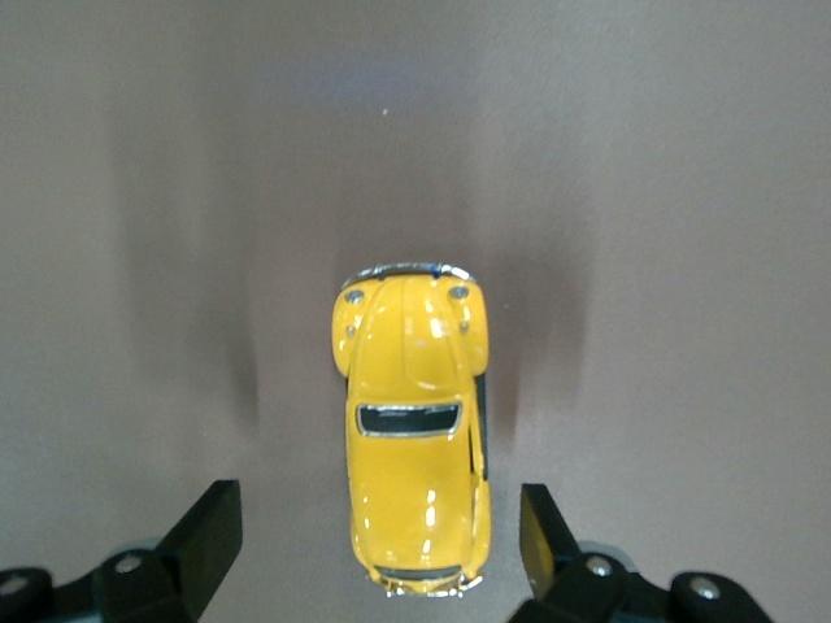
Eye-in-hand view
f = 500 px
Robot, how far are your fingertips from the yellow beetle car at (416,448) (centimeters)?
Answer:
3.7 centimeters
